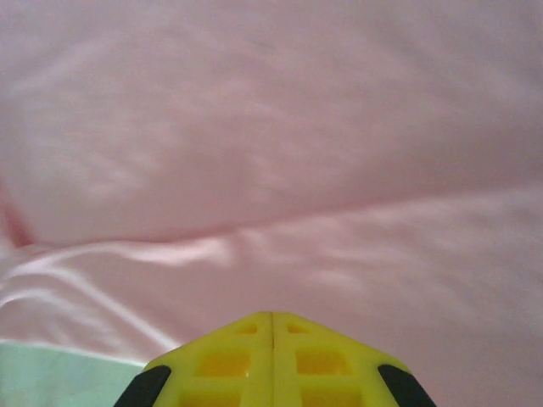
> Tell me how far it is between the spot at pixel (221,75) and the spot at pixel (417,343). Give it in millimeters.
~162 millimeters
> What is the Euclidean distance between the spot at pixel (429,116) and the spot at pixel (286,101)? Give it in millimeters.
~65 millimeters
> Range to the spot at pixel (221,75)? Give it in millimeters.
~178 millimeters
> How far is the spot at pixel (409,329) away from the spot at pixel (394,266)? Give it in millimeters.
~29 millimeters
